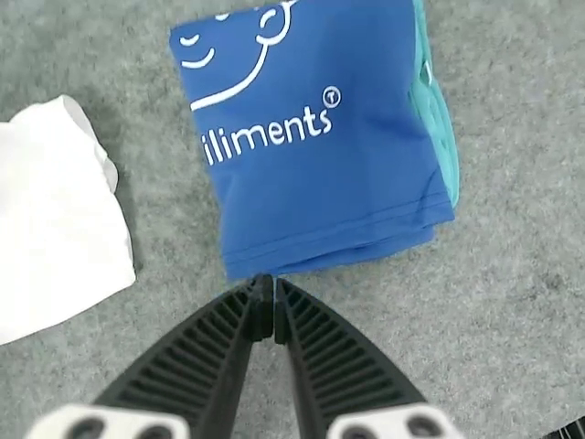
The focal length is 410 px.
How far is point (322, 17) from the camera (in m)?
0.249
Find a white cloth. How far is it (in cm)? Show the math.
Location: (66, 249)
Edge pixels: (67, 97), (67, 317)
Apparent size = 317 − 97 = 220 px
Real size ≈ 14.5 cm
Distance = focal length × real size ÷ apparent size = 410 × 14.5 ÷ 220 = 27.0 cm
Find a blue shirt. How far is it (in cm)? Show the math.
Location: (317, 145)
Edge pixels: (204, 154), (415, 113)
Apparent size = √((415 − 204)² + (154 − 113)²) = 215 px
Real size ≈ 13.2 cm
Distance = focal length × real size ÷ apparent size = 410 × 13.2 ÷ 215 = 25.2 cm
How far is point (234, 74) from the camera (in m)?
0.251
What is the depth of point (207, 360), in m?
0.095
